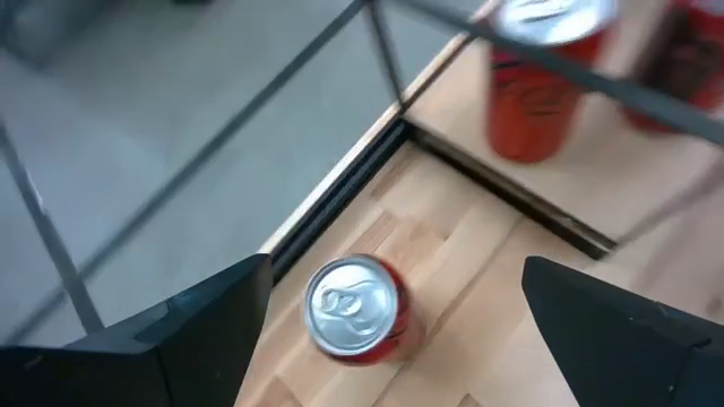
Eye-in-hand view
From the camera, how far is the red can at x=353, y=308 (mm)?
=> 201 mm
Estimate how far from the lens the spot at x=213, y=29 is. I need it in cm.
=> 190.0 cm
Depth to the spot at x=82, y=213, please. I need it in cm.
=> 165.4 cm
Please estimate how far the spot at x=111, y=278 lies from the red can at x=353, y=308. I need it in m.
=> 1.650 m
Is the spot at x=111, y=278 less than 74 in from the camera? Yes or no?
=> yes
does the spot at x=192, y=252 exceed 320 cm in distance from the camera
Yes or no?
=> no
